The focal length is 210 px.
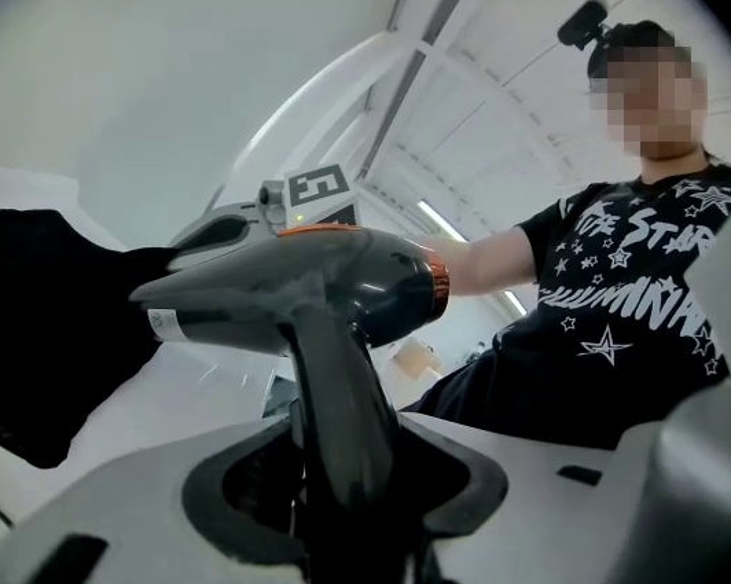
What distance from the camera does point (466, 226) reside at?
9.836 ft

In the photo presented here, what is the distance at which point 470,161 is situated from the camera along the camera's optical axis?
2.051 metres

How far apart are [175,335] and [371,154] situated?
3.284 m

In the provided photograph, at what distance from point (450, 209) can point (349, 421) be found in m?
3.388

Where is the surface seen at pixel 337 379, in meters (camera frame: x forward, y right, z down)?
(0.083, -0.012, 0.038)

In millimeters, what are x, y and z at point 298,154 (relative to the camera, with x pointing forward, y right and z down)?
(994, -342, -754)

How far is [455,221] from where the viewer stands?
3.063 metres

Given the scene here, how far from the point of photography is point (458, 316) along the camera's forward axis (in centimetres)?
397.6

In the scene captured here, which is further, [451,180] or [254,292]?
[451,180]

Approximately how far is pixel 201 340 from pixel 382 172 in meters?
3.600

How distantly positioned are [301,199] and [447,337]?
417.2 cm

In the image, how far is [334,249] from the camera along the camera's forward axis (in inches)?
4.26

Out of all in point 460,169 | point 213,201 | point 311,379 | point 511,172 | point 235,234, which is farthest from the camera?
point 460,169

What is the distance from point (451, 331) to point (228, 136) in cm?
419.2

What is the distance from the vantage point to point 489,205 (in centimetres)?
247.8

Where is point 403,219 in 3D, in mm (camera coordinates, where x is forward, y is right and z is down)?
(3709, 692, -1325)

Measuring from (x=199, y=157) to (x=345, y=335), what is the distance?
0.931 metres

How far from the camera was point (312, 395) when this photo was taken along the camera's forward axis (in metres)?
0.080

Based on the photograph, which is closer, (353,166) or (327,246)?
(327,246)

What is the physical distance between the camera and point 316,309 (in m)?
0.100

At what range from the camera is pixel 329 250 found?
4.23 inches

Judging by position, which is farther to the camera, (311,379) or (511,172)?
(511,172)

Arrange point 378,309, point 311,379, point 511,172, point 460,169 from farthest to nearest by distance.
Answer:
1. point 460,169
2. point 511,172
3. point 378,309
4. point 311,379
